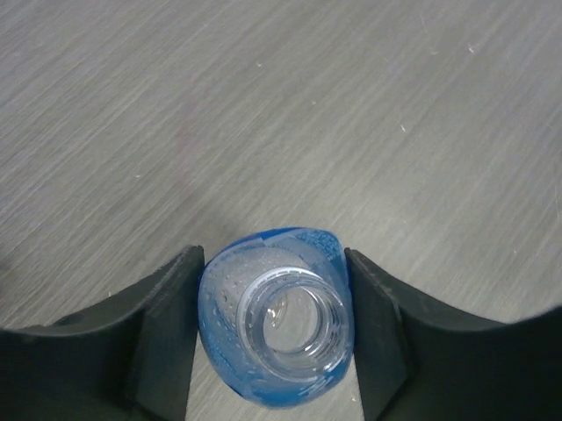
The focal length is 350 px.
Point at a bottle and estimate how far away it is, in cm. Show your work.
Pixel: (274, 351)
Opposite edges: (199, 325), (351, 311)
Size in pixels = sqrt((351 - 199)^2 + (325 - 311)^2) = 153 px
True size ≈ 5.3 cm
Distance from the camera = focal length * true size / size in pixels = 350 * 5.3 / 153 = 12.1 cm
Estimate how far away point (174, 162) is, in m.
0.30
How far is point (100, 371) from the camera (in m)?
0.06
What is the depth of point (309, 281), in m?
0.12
